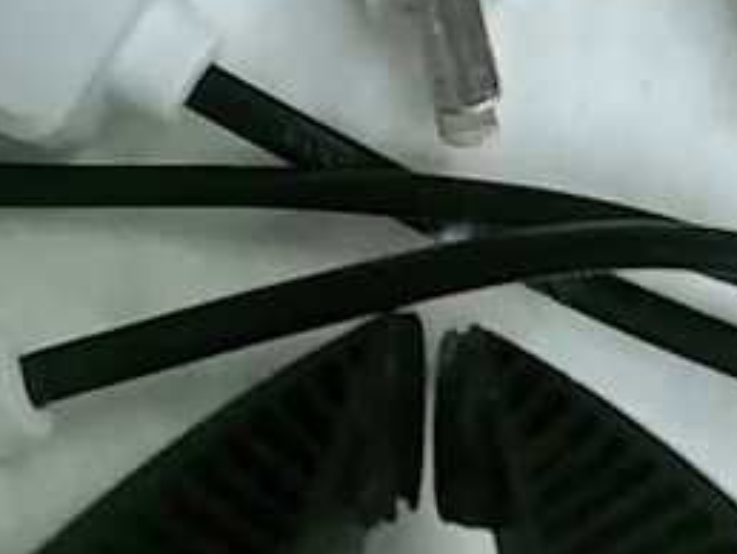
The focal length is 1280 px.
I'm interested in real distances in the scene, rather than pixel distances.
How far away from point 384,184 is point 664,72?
3.2cm

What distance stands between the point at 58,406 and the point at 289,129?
37 mm

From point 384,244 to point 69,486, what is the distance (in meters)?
0.04

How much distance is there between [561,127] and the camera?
133 mm

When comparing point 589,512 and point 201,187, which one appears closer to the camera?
point 589,512

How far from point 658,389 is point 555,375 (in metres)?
0.01

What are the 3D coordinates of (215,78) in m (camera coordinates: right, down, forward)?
(-0.015, -0.020, 0.132)

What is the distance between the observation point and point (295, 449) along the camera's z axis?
115 mm

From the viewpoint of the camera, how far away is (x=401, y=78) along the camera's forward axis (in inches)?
5.30

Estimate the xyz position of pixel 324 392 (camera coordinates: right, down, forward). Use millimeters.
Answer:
(-4, 11, 121)

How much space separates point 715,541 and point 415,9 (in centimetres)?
5.8

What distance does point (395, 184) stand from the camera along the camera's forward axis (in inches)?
5.03

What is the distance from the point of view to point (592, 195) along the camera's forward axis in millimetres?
132

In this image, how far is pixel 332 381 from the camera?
0.404 feet

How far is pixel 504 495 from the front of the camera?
112 mm

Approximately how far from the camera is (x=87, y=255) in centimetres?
13.8

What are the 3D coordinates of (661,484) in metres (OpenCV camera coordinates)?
(0.024, 0.017, 0.107)

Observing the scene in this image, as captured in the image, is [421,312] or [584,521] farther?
[421,312]

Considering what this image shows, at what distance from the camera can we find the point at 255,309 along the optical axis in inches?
4.61

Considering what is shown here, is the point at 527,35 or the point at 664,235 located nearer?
the point at 664,235
